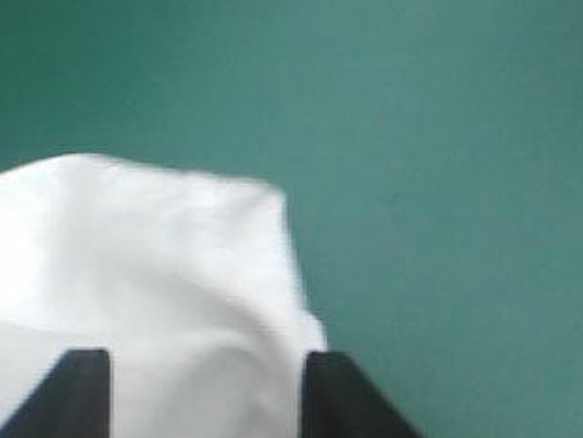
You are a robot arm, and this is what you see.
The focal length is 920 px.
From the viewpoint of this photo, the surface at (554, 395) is 21.3 cm away.
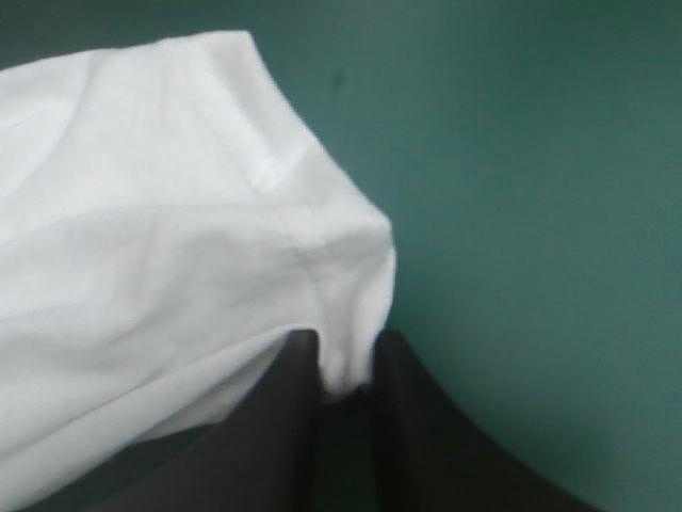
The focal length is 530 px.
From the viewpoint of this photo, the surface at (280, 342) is 13.0 cm away.
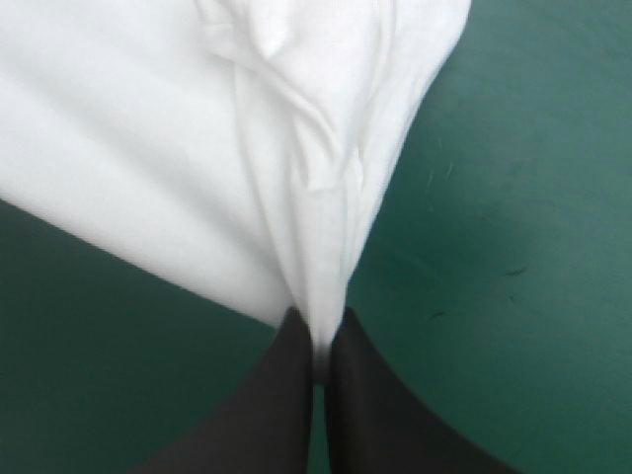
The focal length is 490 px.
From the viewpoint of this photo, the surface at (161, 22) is 15.7 cm away.
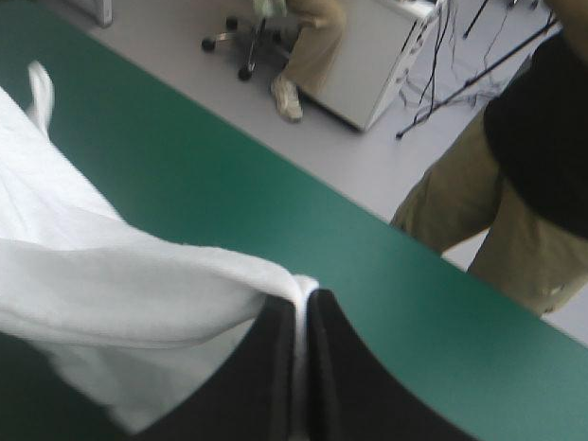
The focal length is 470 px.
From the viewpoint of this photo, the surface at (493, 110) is 87.2 cm away.
